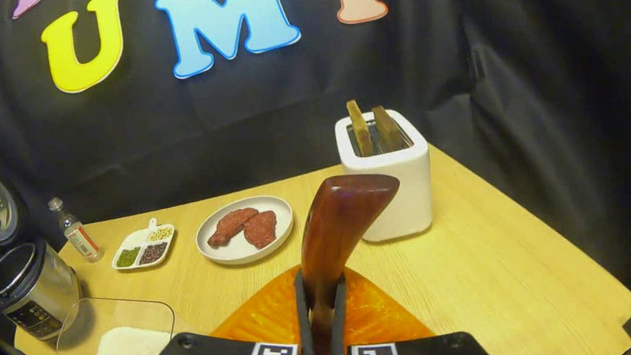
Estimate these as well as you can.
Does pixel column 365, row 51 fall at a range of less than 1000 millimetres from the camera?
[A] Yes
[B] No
A
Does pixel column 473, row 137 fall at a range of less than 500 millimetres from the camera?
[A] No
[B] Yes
A
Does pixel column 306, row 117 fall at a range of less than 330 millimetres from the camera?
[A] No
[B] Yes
A
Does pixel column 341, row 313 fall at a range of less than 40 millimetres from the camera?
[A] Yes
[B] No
B
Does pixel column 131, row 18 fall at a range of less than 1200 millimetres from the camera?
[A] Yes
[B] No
A
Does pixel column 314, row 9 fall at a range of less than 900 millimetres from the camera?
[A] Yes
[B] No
A
